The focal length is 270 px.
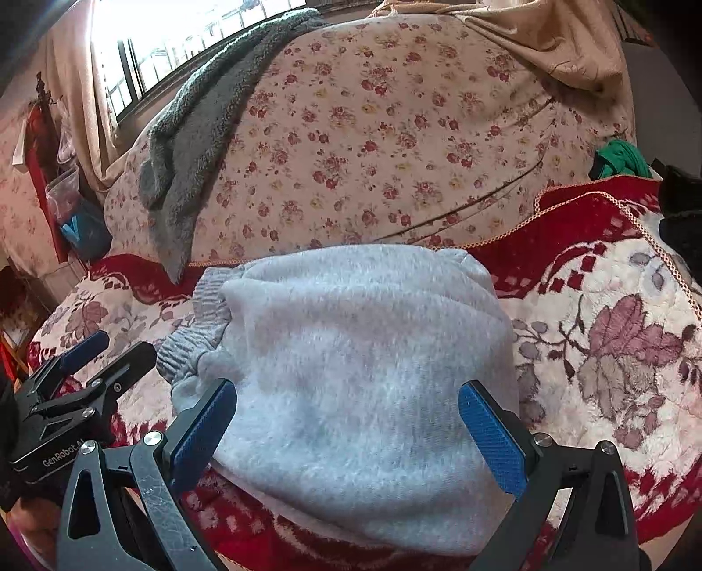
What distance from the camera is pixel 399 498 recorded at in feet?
0.30

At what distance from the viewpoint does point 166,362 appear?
0.18 metres

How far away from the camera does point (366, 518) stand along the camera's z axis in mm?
91

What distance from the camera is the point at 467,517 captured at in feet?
0.28

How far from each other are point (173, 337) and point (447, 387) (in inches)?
8.36

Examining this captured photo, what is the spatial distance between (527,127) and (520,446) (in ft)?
1.88

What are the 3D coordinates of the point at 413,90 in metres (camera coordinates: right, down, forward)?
(0.126, -0.404, 0.386)

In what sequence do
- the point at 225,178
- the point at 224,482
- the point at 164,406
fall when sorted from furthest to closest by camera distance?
the point at 225,178 → the point at 164,406 → the point at 224,482

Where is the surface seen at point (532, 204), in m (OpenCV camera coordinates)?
(0.336, -0.176, 0.378)

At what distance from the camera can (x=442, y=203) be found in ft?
1.41

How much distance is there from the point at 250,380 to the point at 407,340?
11.7cm

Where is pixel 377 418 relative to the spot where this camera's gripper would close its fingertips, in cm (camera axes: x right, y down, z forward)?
(1.5, 2.4, 0.1)

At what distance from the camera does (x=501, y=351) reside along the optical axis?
150 mm

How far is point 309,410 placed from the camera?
148 millimetres

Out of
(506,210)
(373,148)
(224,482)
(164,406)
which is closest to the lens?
(224,482)

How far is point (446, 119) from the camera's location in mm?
408

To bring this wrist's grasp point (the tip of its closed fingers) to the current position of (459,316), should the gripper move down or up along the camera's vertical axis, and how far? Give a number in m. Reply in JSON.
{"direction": "up", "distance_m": 0.028}

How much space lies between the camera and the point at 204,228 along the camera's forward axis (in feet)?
1.86

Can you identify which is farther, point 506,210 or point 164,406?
point 506,210

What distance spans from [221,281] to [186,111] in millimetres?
571

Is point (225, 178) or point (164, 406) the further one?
point (225, 178)

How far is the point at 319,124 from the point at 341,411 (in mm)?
517

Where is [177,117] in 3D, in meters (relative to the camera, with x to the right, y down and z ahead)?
(-0.422, -0.459, 0.451)

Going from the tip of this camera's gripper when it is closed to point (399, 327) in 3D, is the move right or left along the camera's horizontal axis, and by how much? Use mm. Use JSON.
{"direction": "right", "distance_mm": 29}

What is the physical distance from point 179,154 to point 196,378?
629 mm

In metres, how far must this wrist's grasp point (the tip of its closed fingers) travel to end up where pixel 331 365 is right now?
0.02
